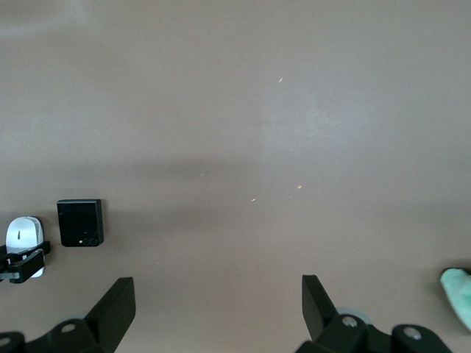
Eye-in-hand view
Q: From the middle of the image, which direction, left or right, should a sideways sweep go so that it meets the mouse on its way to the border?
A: Left
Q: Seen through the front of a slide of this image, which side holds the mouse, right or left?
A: Left
